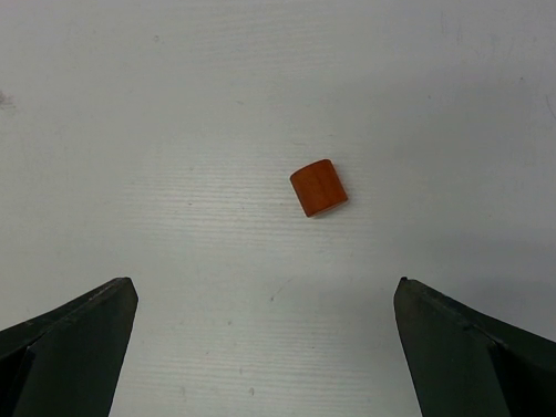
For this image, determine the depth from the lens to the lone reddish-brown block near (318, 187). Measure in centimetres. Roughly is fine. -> Roughly 27 cm.
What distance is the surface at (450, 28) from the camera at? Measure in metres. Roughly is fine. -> 0.29 m or so.
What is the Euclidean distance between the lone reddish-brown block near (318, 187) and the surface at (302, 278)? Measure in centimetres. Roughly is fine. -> About 7 cm, straight-line.
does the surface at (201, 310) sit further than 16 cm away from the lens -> Yes.
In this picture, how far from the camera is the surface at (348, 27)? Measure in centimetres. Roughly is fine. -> 30 cm, roughly.
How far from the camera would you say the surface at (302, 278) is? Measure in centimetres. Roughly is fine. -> I'd estimate 30 cm.
